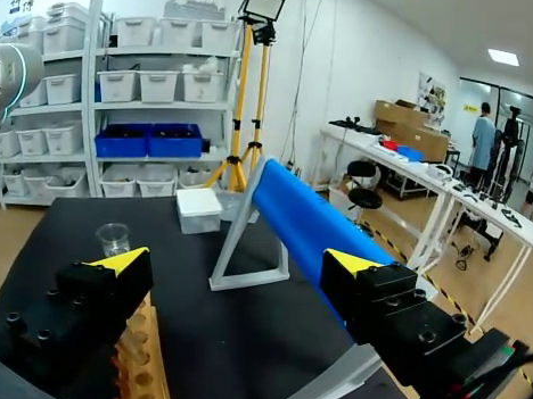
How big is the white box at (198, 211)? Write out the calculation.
Actual size ≈ 10.7 cm
Opposite edges: (178, 211), (221, 211)
Apparent size = 221 - 178 = 43 px
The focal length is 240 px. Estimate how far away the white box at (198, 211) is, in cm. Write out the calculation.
Depth = focal length × actual size / apparent size = 240 × 10.7 / 43 = 59.7 cm
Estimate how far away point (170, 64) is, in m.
1.942
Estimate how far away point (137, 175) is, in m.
2.037
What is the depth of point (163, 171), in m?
2.108
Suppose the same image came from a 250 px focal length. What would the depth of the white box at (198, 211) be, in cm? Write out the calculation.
Depth = focal length × actual size / apparent size = 250 × 10.7 / 43 = 62.2 cm
